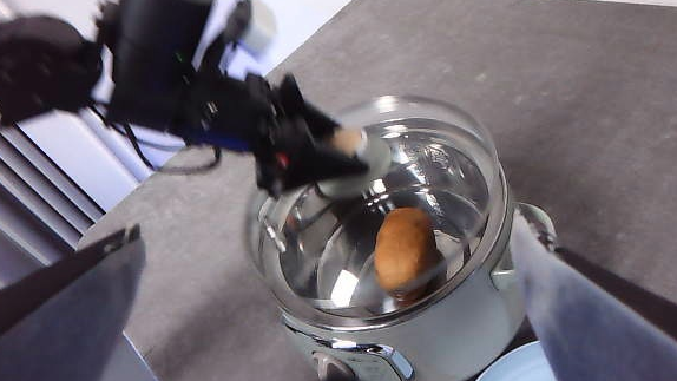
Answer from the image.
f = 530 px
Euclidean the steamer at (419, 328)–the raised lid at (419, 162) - 19 centimetres
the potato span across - 6 centimetres
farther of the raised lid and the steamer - The raised lid
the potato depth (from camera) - 47 centimetres
